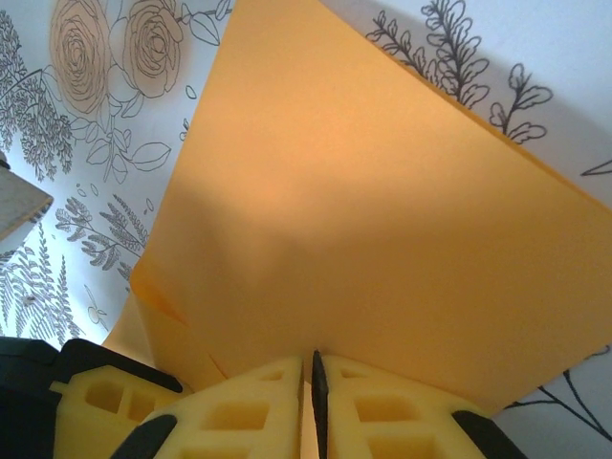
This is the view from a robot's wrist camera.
Question: From the camera, how far is the spot at (8, 128)? (Unit: centimetres) No need to be exact.
Answer: 17 cm.

Question: From the camera, how far is the spot at (341, 224)? (Unit: centimetres) No need to be exact.
Answer: 8 cm.

Question: From the camera, how far is the spot at (496, 268)? (Unit: centimetres) No need to be exact.
Answer: 6 cm.

Question: From the camera, how far is the spot at (59, 123)? (Unit: centimetres) No need to be exact.
Answer: 14 cm.

Question: From the camera, how far is the spot at (439, 296)? (Unit: centimetres) No need to be exact.
Answer: 7 cm.

Question: From the camera, how far is the spot at (332, 289)? (Unit: centimetres) No need to be exact.
Answer: 9 cm.

Question: how far apart the spot at (59, 123) and the spot at (332, 289)
(Unit: centimetres) No need to be exact.
Answer: 13 cm.

Question: What's the distance from my viewpoint to the spot at (111, 229)? (Unit: centimetres) No need to be exact.
Answer: 14 cm.

